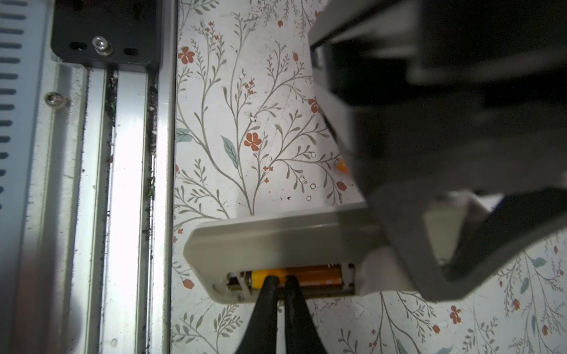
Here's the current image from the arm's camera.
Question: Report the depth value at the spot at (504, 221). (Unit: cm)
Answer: 6.2

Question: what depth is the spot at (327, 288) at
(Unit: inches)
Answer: 3.7

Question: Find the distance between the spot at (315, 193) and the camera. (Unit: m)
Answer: 0.194

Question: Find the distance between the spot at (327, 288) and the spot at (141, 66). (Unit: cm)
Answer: 20.2

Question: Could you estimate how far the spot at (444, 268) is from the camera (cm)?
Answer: 7.7

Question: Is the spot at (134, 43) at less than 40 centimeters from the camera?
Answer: Yep.

